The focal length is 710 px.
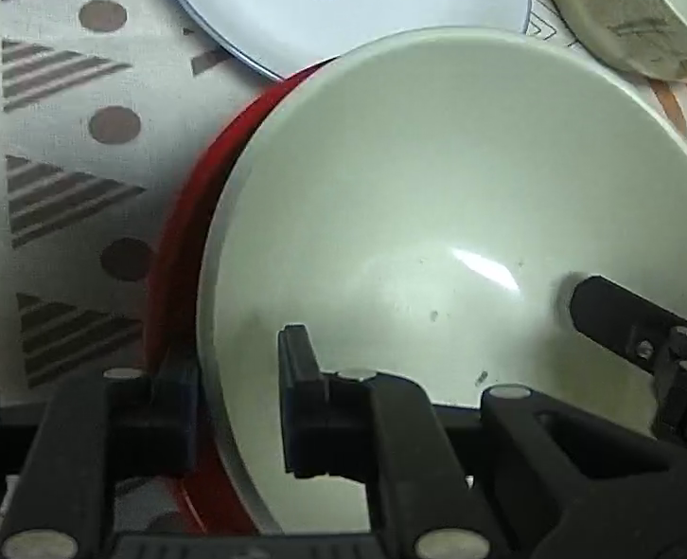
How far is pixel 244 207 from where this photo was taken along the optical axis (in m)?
0.15

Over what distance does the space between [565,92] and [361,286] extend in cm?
8.0

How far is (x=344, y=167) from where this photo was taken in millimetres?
181

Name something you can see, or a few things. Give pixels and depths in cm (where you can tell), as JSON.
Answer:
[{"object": "large pale green bowl", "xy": [472, 235], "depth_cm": 21.1}, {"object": "red plate", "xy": [183, 243]}]

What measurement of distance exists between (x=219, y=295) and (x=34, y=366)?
106 millimetres

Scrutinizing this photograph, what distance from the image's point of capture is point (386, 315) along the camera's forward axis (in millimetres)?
206

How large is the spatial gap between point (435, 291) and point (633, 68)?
205 millimetres

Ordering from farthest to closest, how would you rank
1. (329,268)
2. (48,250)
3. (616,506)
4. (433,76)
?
1. (48,250)
2. (329,268)
3. (433,76)
4. (616,506)

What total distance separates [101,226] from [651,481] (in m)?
0.20

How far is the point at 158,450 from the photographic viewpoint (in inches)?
4.04

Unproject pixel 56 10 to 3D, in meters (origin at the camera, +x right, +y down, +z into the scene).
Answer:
(-0.106, -0.098, 0.231)

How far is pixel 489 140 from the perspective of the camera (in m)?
0.19

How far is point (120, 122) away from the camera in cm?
23.5

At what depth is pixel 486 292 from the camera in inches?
8.50

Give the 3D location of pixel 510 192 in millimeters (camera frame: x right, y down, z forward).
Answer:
(50, -25, 205)

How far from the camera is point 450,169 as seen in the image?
0.20m

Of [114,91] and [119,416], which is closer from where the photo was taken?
[119,416]

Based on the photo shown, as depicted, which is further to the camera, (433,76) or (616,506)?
(433,76)
